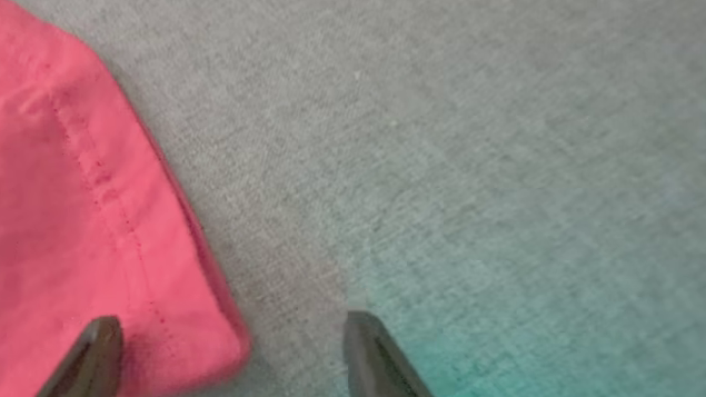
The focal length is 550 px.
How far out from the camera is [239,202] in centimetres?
12.2

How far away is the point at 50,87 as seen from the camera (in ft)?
0.452

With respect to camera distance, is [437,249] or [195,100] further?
[195,100]

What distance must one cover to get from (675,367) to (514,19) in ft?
0.277

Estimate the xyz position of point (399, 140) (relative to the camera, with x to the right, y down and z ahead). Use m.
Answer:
(0.009, -0.012, 0.129)

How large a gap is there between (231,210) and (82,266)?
36 mm

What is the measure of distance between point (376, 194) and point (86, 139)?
73 millimetres

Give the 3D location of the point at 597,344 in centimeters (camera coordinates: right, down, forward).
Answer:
(4.2, 2.6, 10.4)

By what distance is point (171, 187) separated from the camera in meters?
0.121

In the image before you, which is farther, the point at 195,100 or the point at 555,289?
the point at 195,100

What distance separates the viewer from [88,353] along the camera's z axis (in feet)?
0.283

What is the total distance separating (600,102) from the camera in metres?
0.131

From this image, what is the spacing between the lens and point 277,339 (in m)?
0.105

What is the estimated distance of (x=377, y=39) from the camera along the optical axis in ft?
0.483

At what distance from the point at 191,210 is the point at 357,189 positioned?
0.037m

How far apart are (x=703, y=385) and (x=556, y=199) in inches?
1.58

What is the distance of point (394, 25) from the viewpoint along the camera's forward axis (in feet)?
0.490

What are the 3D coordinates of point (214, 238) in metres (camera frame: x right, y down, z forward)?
(-0.030, 0.008, 0.118)

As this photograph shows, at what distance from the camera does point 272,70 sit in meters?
0.144

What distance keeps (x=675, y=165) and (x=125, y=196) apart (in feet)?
0.368
